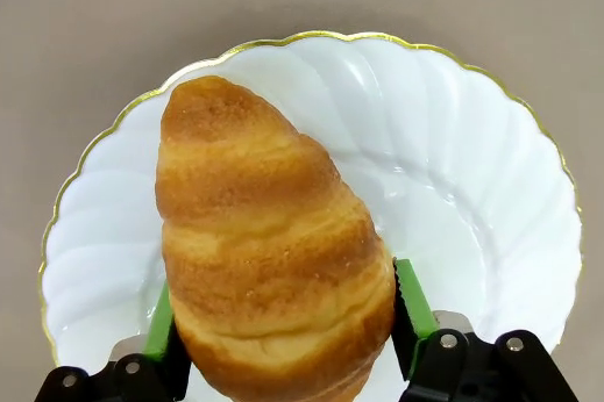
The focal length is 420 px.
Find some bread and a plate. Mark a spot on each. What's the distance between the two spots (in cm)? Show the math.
Bread: pixel (271, 259), depth ≈ 10.4 cm
Plate: pixel (488, 188), depth ≈ 13.7 cm
Gap in the image plane ≈ 8.2 cm
Depth gap = 13.7 - 10.4 = 3.3 cm
Straight-line distance = sqrt(gap in the image plane^2 + depth gap^2) = sqrt(8.2^2 + 3.3^2) = 8.8 cm
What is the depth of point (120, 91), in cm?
14.0
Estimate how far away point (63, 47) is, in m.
0.135
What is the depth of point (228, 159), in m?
0.106
